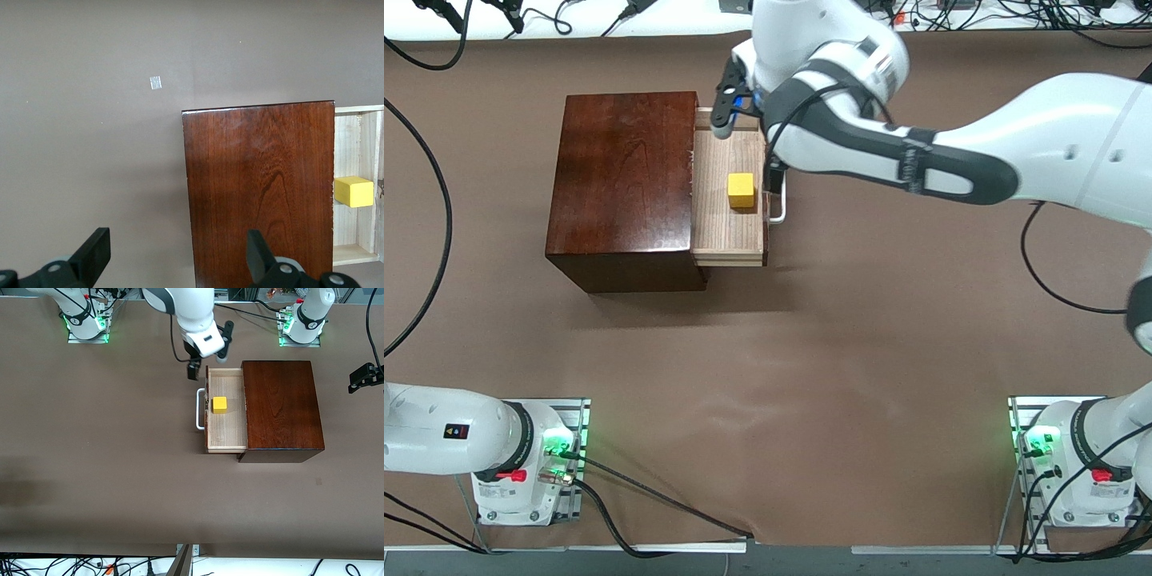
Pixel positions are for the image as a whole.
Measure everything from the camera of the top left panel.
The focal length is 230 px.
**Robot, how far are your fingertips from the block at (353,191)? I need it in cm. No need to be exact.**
roughly 43 centimeters

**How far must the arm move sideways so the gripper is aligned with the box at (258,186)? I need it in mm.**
120 millimeters to the right to line up with the box at (258,186).

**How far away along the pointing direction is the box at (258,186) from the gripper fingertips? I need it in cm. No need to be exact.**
I'd say 23 centimeters.

